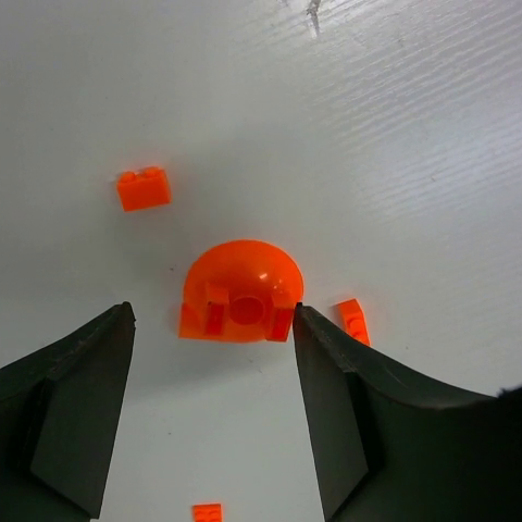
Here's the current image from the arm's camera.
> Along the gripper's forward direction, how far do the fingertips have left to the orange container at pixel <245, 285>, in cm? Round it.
1 cm.
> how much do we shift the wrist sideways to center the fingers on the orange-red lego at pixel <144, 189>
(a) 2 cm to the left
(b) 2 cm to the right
a
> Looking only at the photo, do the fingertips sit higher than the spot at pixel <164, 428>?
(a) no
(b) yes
b
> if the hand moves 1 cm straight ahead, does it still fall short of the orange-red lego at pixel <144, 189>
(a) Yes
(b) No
a
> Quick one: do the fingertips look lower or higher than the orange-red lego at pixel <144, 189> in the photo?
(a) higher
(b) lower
b
